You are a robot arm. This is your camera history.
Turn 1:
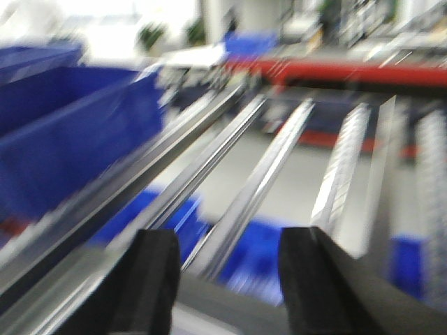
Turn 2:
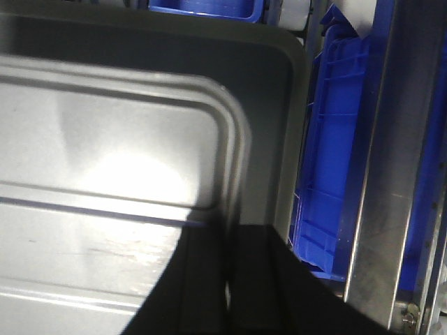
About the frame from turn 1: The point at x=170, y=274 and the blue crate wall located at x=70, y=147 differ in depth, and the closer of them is the point at x=170, y=274.
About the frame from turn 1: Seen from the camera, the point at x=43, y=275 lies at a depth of 52 cm.
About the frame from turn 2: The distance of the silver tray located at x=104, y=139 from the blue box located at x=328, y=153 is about 55 cm.
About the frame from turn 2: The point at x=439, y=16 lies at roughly 24 cm from the camera.
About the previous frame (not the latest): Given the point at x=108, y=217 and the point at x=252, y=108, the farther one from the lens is the point at x=252, y=108.
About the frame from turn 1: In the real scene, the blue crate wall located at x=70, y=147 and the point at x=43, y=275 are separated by 26 cm, point to point.
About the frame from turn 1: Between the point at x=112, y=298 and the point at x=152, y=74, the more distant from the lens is the point at x=152, y=74.
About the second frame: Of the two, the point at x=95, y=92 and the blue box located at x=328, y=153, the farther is the blue box located at x=328, y=153.
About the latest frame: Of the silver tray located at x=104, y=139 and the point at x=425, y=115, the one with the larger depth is the point at x=425, y=115.
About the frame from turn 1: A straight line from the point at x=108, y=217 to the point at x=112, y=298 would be 61 cm long.
